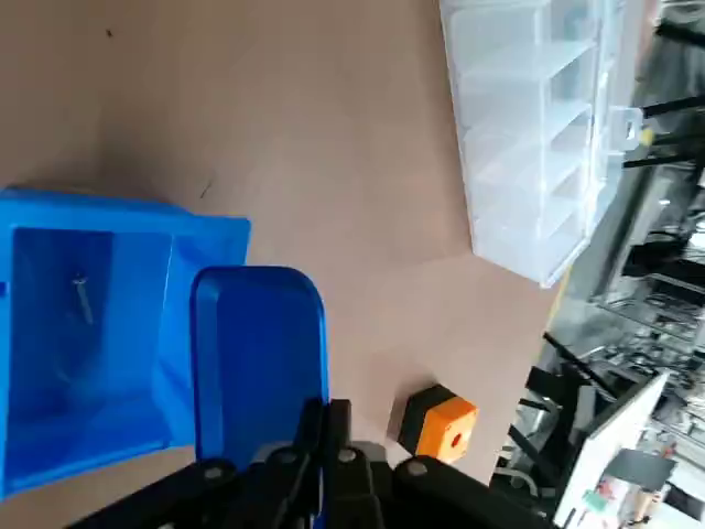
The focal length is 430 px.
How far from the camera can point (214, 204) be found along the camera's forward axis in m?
0.296

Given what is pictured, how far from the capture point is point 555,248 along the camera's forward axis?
50.8 centimetres

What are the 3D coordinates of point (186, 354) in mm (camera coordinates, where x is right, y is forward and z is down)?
(-107, 272, 56)

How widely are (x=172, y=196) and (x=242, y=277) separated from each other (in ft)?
0.476

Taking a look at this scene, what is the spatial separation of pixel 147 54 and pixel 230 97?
2.12 inches

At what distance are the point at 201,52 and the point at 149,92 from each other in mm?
40

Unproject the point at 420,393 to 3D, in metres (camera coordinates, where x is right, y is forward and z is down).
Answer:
(0.089, 0.570, 0.171)

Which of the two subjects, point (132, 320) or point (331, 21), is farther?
point (331, 21)

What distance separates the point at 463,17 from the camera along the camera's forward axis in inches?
13.93

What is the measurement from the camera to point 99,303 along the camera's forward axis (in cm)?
26.6

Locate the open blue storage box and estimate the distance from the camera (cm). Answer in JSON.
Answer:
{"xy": [89, 331], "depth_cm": 26.8}

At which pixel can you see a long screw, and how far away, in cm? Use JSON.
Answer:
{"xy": [82, 293], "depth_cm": 25.7}

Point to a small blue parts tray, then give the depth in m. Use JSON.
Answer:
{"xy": [258, 354], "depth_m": 0.159}

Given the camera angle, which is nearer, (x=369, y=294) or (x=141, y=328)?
(x=141, y=328)

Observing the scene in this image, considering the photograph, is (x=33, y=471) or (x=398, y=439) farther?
(x=398, y=439)

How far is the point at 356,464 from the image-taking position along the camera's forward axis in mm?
103

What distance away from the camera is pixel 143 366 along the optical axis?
298 millimetres

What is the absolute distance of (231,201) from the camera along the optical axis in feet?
0.993

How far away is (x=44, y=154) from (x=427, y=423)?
479 mm

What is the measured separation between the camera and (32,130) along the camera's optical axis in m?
0.218
